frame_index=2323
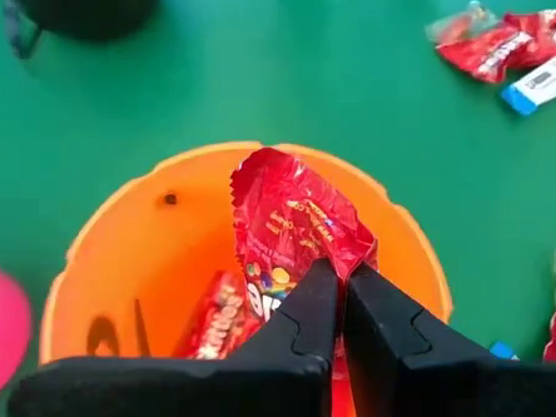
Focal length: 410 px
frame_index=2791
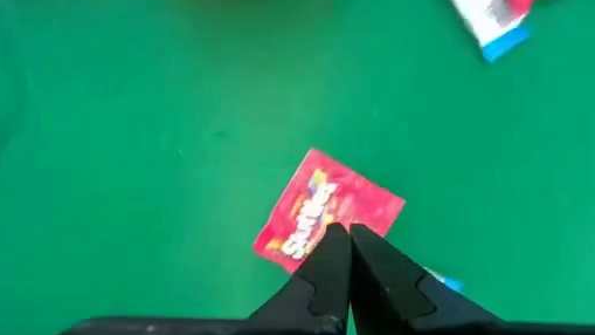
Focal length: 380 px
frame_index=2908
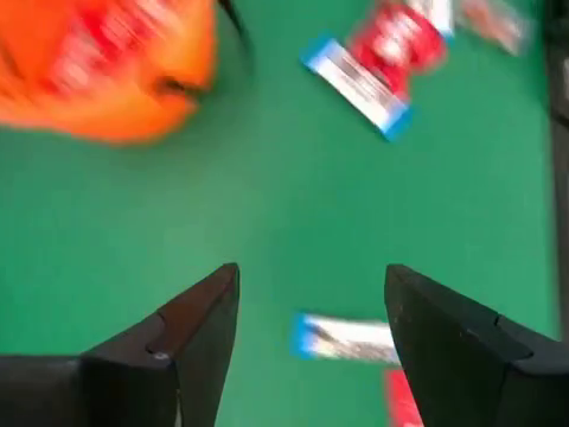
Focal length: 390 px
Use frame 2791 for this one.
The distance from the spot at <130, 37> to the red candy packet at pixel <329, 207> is 8 in.
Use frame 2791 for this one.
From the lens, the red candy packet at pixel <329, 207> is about 10 in away.
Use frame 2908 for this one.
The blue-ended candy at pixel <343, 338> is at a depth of 12 in.
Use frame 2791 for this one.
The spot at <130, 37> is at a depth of 11 in.
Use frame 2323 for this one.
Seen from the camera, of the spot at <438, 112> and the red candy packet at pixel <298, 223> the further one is the spot at <438, 112>.
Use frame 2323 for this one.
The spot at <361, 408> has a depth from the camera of 3 in.
